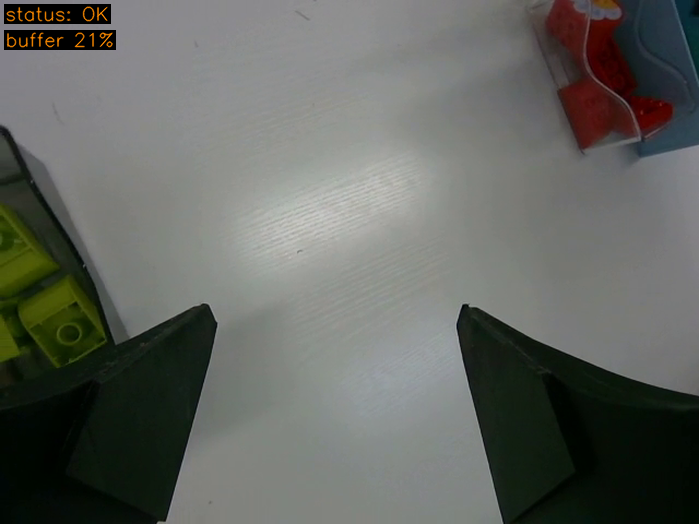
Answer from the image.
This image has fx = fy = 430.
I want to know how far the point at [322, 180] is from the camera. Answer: approx. 332mm
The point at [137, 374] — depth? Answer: approx. 98mm
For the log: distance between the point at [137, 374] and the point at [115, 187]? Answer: approx. 229mm
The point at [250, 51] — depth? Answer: approx. 314mm
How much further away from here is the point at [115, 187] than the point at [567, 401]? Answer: approx. 209mm
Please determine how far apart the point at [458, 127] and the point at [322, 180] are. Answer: approx. 135mm
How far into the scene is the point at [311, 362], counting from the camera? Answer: approx. 329mm
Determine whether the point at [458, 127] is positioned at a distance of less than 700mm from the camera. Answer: yep
